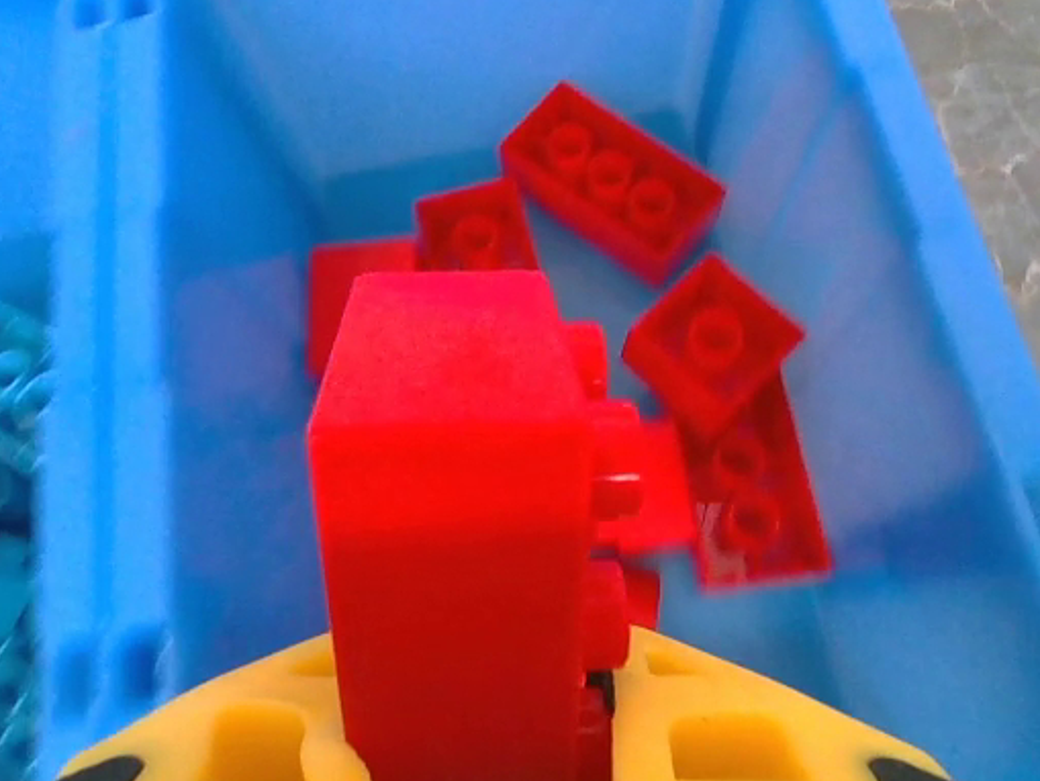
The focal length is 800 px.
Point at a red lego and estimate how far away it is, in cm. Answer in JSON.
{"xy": [618, 185], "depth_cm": 24.0}
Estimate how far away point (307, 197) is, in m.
0.257
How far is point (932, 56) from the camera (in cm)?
27.3
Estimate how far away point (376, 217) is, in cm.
26.8
